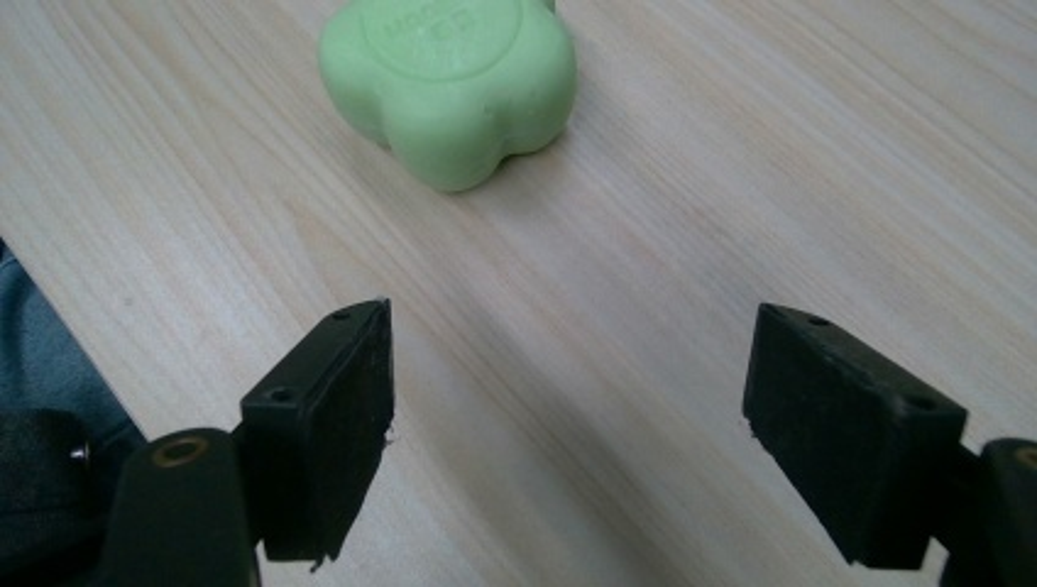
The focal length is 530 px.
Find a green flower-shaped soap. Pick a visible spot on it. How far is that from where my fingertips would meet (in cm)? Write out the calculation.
Where the fingertips would meet: pixel (559, 324), depth ≈ 11.2 cm
Green flower-shaped soap: pixel (448, 72), depth ≈ 12.2 cm
Ahead = object depth − fingertip depth = 12.2 − 11.2 = 1.0 cm
Right of the fingertips ≈ -2.5 cm
Down from the fingertips ≈ -5.7 cm
Straight-line distance = √(ahead² + right² + down²) = √(1.0² + (-2.5)² + (-5.7)²) = 6.3 cm
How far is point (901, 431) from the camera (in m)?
0.063
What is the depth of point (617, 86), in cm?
16.1
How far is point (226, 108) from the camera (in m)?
0.161
